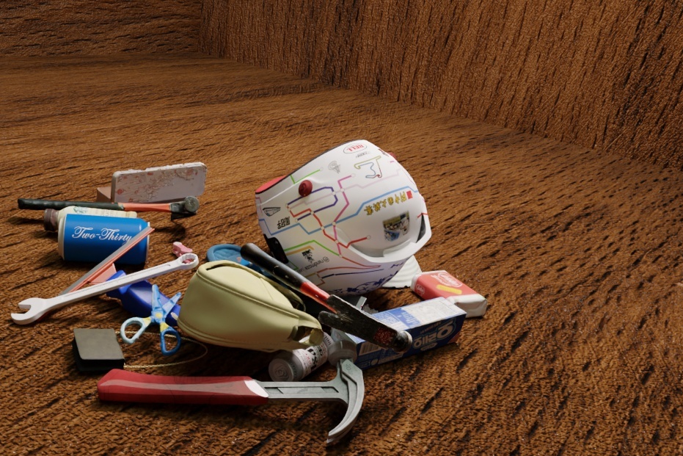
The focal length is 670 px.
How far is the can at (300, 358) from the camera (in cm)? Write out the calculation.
Edges: (268, 369), (333, 342)
Physical span ≈ 9.5 cm
Span in pixels = sqrt((333 - 268)^2 + (369 - 342)^2) = 70 px
Depth = focal length * physical span / span in pixels = 670 * 9.5 / 70 = 90.9 cm
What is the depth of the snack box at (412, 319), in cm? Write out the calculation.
Edges: (335, 340), (455, 305)
Physical span ≈ 18.2 cm
Span in pixels = sqrt((455 - 335)^2 + (340 - 305)^2) = 125 px
Depth = focal length * physical span / span in pixels = 670 * 18.2 / 125 = 97.6 cm
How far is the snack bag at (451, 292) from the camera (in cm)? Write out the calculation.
Edges: (413, 277), (486, 308)
Physical span ≈ 13.6 cm
Span in pixels = sqrt((486 - 413)^2 + (308 - 277)^2) = 79 px
Depth = focal length * physical span / span in pixels = 670 * 13.6 / 79 = 115.3 cm
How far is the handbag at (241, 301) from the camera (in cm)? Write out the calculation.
Edges: (183, 299), (323, 331)
Physical span ≈ 19.6 cm
Span in pixels = sqrt((323 - 183)^2 + (331 - 299)^2) = 144 px
Depth = focal length * physical span / span in pixels = 670 * 19.6 / 144 = 91.2 cm
